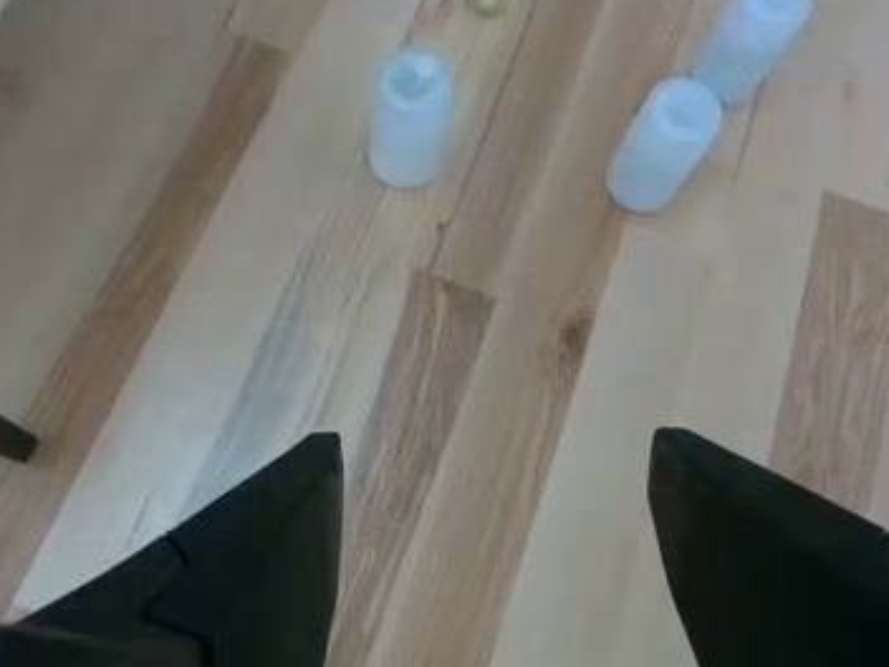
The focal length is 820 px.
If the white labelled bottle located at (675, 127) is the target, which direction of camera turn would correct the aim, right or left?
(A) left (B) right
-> (B) right
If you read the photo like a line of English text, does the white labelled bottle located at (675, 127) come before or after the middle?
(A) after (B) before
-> (A) after
